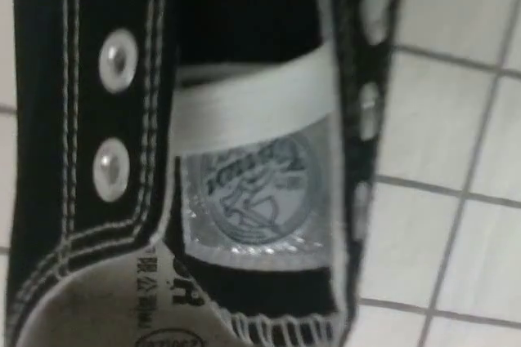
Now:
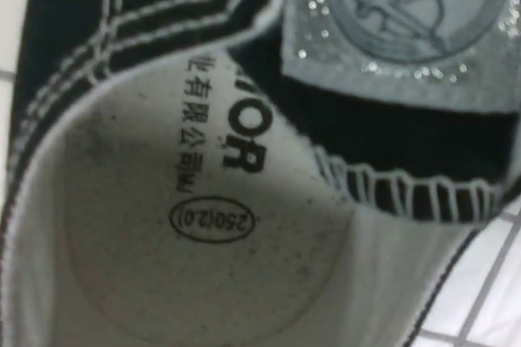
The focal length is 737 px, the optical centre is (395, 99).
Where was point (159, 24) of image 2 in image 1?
[95, 242]
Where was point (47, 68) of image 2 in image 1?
[29, 267]
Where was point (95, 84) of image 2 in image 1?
[60, 279]
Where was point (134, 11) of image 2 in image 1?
[81, 232]
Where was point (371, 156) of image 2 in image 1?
[244, 307]
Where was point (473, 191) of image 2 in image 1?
[312, 323]
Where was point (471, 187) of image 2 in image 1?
[309, 320]
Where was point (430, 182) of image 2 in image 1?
[281, 321]
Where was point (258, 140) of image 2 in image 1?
hidden
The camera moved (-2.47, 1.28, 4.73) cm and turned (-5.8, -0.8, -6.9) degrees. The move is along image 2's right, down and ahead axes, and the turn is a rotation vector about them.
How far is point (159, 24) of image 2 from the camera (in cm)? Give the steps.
In image 1: (95, 242)
Lens distortion: small
With the camera's turn undone = (95, 242) rotated by (5.8, 0.8, 6.9) degrees = (100, 130)
Disparity in y = 130 - 24 = 106 px
Pixels from centre = 130 - 99 = 31 px
Depth = (focal length * move down - pixels from centre * move ahead) / disparity = (737 * 1.28 - 31 * 4.73) / 106 = (943.36 - 146.63) / 106 = 796.73 / 106 = 7.5 cm
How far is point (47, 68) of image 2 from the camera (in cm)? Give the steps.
In image 1: (29, 267)
Lens distortion: small
With the camera's turn undone = (29, 267) rotated by (5.8, 0.8, 6.9) degrees = (34, 146)
Disparity in y = 146 - 68 = 78 px
Pixels from centre = 146 - 99 = 47 px
Depth = (focal length * move down - pixels from centre * move ahead) / disparity = (737 * 1.28 - 47 * 4.73) / 78 = (943.36 - 222.31) / 78 = 721.05 / 78 = 9.2 cm
